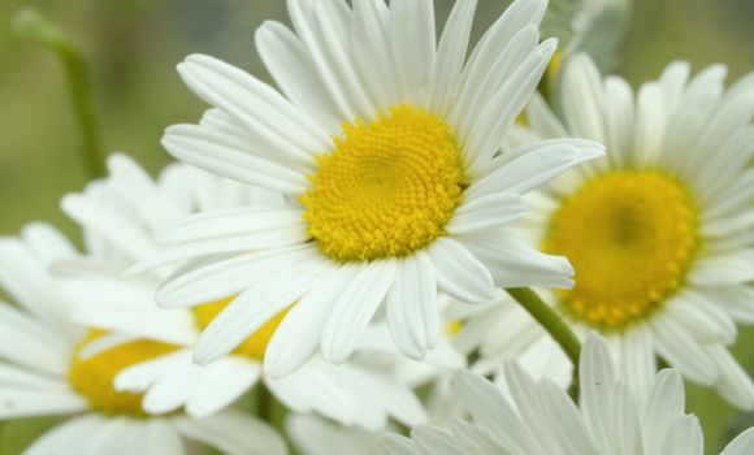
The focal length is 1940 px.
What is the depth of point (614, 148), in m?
0.209
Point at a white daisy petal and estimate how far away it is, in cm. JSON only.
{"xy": [228, 276], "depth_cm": 17.4}
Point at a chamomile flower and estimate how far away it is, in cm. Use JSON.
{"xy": [185, 325], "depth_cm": 21.6}
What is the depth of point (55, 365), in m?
0.222
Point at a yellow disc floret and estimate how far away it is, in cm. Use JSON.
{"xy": [385, 186], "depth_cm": 18.5}
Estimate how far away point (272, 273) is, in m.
0.176
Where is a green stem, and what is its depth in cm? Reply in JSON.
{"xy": [74, 82], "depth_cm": 21.7}
